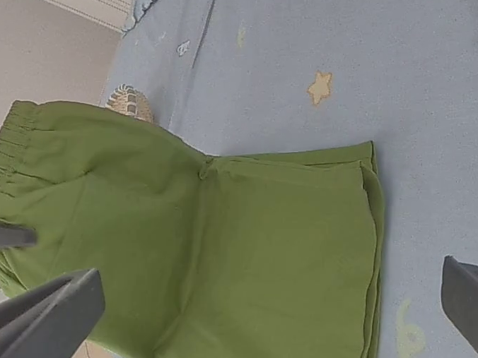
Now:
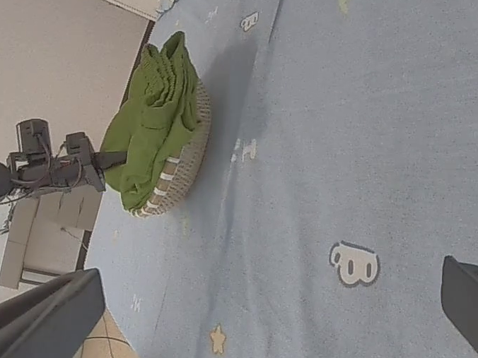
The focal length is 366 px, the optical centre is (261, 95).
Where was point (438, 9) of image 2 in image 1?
[290, 48]
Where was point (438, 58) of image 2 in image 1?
[284, 86]
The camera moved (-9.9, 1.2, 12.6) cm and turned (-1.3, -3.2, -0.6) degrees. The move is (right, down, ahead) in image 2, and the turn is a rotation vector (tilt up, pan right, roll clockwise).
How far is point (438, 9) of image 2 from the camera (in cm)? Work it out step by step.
Match in image 1: (290, 48)
Lens distortion: too large to triangulate
Estimated depth ≈ 30.2 cm
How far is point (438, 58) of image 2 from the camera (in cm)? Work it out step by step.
Match in image 1: (284, 86)
Lens distortion: too large to triangulate
Estimated depth ≈ 28.5 cm
